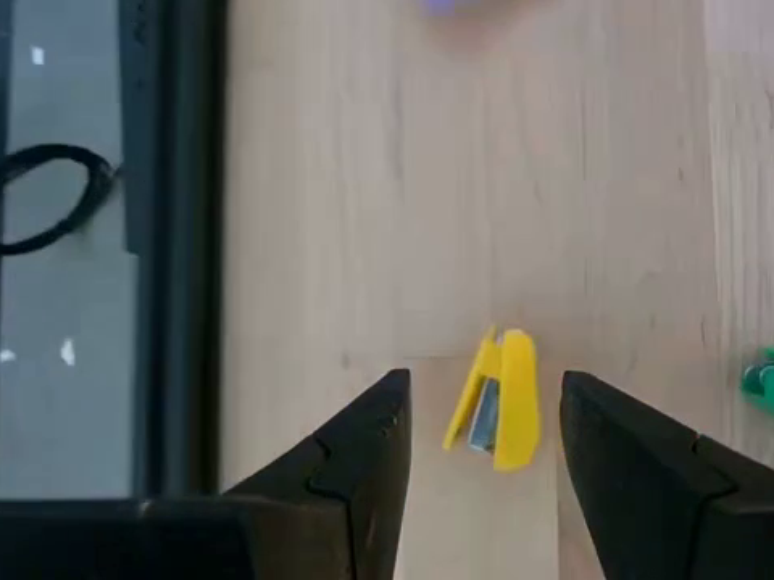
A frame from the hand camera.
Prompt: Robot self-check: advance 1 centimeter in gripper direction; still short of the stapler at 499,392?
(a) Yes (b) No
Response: a

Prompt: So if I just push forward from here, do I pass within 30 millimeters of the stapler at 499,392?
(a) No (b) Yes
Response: b

